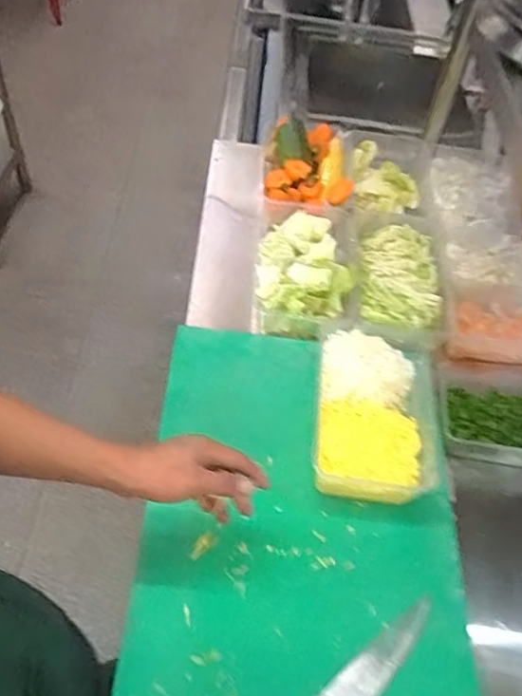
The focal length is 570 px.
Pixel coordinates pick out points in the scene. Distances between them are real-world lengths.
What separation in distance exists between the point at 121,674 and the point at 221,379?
0.402m

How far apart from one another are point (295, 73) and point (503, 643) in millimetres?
1367

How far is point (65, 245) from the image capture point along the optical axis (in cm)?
218.1

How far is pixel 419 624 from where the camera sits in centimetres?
63.5

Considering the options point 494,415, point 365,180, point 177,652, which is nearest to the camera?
point 177,652

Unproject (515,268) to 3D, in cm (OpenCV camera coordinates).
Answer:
(43.1, -13.2, 98.0)

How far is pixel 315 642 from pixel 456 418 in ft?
1.184

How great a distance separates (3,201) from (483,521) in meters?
2.069

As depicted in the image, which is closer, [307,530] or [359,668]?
[359,668]

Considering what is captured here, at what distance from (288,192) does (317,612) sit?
2.381 ft

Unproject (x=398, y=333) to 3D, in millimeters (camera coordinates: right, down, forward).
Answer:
(204, -19, 852)

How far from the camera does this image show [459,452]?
0.810m

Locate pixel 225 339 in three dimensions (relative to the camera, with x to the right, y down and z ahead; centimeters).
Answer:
(-5.3, -1.1, 86.1)

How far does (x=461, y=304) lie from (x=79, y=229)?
1670 millimetres

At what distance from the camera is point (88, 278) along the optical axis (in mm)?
2079

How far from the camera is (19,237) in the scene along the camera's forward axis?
214.9cm

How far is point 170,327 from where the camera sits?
178.1cm

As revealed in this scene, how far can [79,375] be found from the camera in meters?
1.868

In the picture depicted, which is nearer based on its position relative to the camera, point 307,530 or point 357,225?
point 307,530

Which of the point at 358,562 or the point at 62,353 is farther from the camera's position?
the point at 62,353

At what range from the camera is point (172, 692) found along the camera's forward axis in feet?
1.860

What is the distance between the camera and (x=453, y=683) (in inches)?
23.46

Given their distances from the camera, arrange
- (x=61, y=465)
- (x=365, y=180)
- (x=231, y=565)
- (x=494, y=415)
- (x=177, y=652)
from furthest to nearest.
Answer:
(x=365, y=180) → (x=494, y=415) → (x=231, y=565) → (x=177, y=652) → (x=61, y=465)
